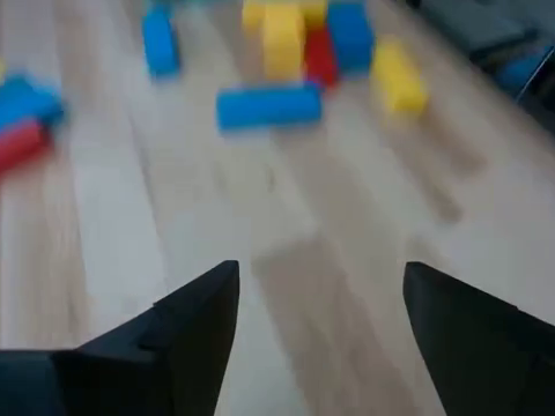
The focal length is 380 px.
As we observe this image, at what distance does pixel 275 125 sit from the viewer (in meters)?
0.276

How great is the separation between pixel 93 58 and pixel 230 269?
31.0 cm

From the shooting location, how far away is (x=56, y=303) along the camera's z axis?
204 millimetres

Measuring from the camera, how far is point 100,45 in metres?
0.337

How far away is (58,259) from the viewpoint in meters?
0.218

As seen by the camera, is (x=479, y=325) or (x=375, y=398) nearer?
(x=479, y=325)

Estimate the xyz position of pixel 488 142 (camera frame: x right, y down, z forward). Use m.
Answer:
(0.152, -0.047, 0.264)

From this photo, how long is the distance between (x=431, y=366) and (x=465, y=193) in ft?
0.591

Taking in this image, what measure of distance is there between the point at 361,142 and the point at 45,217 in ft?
0.697

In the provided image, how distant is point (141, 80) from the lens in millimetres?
309

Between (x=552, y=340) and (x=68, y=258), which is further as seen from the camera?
(x=68, y=258)

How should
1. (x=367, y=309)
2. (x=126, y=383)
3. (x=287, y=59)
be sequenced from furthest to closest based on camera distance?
(x=287, y=59), (x=367, y=309), (x=126, y=383)

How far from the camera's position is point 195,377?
70 millimetres

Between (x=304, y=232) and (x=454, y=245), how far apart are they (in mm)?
89

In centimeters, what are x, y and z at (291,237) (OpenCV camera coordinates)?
(0.9, 1.8, 22.3)

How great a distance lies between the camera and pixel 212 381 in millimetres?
80

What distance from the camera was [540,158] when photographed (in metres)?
0.254

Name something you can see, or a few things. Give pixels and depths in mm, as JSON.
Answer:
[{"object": "blue block", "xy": [269, 104], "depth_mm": 268}]
